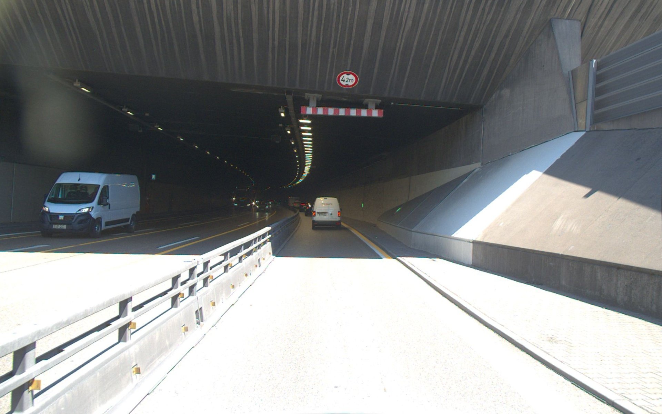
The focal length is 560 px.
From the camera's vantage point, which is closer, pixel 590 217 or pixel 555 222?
pixel 590 217

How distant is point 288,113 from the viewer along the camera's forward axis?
23.8m

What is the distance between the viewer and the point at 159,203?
5745cm

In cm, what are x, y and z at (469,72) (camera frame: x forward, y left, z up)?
(1858, -446, 416)

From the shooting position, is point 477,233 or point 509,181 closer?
point 477,233

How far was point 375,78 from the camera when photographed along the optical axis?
1876 cm

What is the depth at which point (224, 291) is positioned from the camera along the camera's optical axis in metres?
8.18

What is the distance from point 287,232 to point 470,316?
15399 millimetres

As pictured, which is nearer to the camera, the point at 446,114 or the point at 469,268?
the point at 469,268

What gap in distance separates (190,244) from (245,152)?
1034 inches

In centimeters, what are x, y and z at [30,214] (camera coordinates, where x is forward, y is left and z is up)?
(3064, 1681, -55)

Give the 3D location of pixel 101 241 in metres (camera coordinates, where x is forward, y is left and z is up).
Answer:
(20.47, 8.64, -1.33)

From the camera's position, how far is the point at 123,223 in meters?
23.7

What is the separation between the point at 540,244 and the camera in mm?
11593

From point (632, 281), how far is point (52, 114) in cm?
2801

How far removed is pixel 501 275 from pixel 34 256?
39.3 feet

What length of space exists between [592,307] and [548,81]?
970 centimetres

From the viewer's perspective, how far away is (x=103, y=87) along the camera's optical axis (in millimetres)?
20826

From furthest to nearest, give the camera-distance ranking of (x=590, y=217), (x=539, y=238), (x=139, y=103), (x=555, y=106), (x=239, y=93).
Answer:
(x=139, y=103)
(x=239, y=93)
(x=555, y=106)
(x=539, y=238)
(x=590, y=217)

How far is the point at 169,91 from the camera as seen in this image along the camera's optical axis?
2078 centimetres

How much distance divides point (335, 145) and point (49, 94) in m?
16.9

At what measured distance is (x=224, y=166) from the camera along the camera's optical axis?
6813cm

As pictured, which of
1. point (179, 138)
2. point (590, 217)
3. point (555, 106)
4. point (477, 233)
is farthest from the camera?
point (179, 138)
